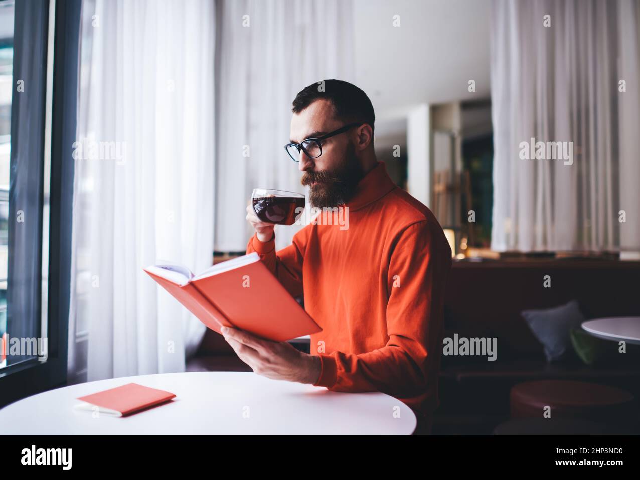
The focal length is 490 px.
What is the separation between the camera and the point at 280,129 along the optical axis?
3.19 meters

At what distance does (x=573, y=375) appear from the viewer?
258cm

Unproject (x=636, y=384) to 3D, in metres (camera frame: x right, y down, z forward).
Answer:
(1.69, 0.77, 2.60)

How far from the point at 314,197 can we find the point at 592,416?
151 cm

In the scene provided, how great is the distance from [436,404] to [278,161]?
2.23 m

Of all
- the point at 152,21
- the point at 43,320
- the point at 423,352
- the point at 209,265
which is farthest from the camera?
the point at 209,265

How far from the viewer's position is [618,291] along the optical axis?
3.18 metres

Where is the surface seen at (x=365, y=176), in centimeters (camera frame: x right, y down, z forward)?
(13, -19, 143)

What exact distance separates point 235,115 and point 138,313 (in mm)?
1491

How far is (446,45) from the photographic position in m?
4.78

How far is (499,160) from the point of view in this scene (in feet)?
12.0

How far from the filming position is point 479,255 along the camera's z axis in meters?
6.87

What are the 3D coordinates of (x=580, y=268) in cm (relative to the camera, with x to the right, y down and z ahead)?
(171, 19, 319)

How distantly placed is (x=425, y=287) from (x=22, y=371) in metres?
1.59

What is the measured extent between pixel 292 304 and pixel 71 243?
161 centimetres

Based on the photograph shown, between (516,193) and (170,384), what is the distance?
3.16m

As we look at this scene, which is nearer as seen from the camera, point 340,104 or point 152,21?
point 340,104

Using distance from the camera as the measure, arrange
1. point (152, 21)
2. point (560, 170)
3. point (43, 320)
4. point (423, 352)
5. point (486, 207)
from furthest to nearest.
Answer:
point (486, 207), point (560, 170), point (152, 21), point (43, 320), point (423, 352)

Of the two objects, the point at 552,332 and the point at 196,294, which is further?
the point at 552,332

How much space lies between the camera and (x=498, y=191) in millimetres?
3643

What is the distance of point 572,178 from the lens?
3.62m

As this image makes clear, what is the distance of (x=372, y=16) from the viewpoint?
414cm
